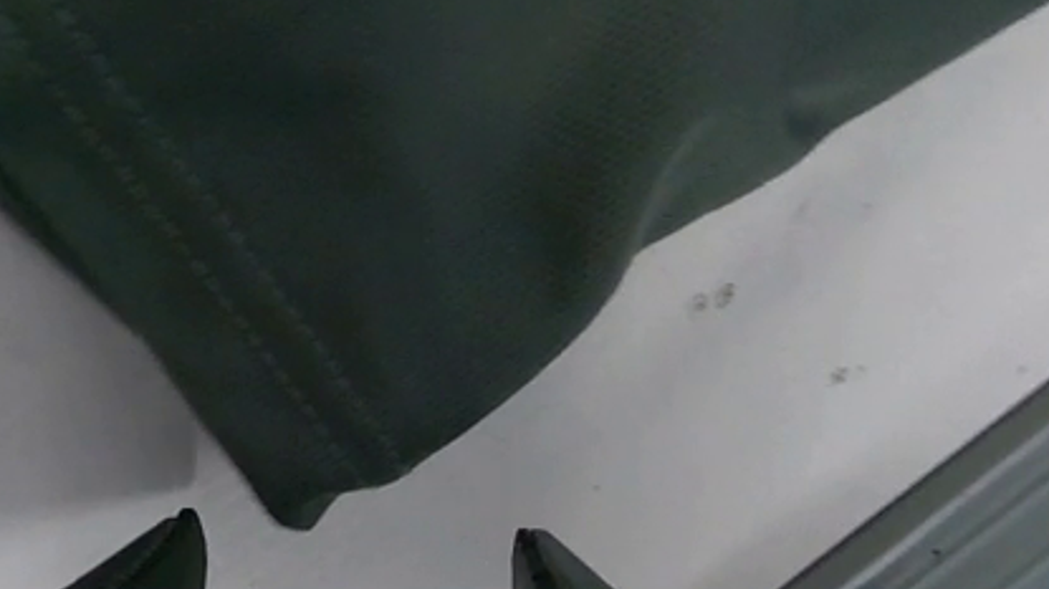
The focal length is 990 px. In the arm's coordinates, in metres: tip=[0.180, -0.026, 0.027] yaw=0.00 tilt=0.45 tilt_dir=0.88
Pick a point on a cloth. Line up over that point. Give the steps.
Cloth: at (352, 97)
Where the gripper would land: (326, 478)
Offset right in the image ≈ 0.005 m
Offset up in the image ≈ 0.062 m
Image right, in the arm's axes = (cos(yaw), sin(yaw)) = (cos(0.00), sin(0.00)) = (1.000, 0.000)
Image up, in the arm's axes = (-sin(yaw), cos(yaw)) = (0.000, 1.000)
Move = offset right · image right + offset up · image up = 0.005 · (1.000, 0.000) + 0.062 · (0.000, 1.000) = (0.005, 0.062) m
Goal = tip + move = (0.180, -0.026) + (0.005, 0.062) = (0.185, 0.036) m
Distance to move = √(0.005² + 0.062²) = 0.062 m
Lined up before moving (within 0.02 m)? 0.062 ≥ 0.02, so no
